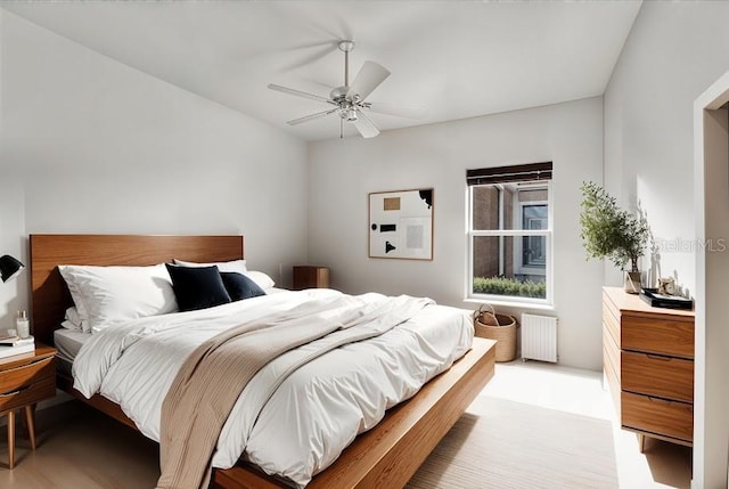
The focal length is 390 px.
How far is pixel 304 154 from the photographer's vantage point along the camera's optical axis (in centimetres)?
548

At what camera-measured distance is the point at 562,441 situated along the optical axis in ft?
8.18

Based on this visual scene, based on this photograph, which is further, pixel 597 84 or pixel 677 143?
pixel 597 84

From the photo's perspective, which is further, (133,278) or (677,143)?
(133,278)

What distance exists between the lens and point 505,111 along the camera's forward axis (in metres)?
4.18

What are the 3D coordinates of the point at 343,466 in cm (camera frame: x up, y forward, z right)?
(-89, 156, -8)

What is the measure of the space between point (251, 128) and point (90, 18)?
77.7 inches

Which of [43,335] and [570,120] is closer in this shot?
[43,335]

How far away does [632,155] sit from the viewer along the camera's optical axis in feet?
9.09

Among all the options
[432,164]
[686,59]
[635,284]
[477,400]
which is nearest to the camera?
[686,59]

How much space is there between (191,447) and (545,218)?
12.7ft

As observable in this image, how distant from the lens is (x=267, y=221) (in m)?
4.79

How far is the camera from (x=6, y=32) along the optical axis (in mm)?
2561

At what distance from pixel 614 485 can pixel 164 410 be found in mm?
2293

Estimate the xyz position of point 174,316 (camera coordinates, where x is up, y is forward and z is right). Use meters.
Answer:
(-0.48, 2.61, -1.27)

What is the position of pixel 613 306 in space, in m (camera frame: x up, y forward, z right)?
(-0.36, 2.30, 1.47)

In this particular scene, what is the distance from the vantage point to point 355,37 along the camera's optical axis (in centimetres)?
274

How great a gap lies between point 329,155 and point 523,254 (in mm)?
2811

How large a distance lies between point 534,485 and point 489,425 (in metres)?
0.65

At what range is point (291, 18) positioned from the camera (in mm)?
2539

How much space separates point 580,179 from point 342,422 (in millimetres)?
3455

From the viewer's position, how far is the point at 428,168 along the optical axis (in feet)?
15.3

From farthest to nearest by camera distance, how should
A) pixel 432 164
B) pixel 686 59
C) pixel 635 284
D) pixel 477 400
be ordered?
1. pixel 432 164
2. pixel 477 400
3. pixel 635 284
4. pixel 686 59
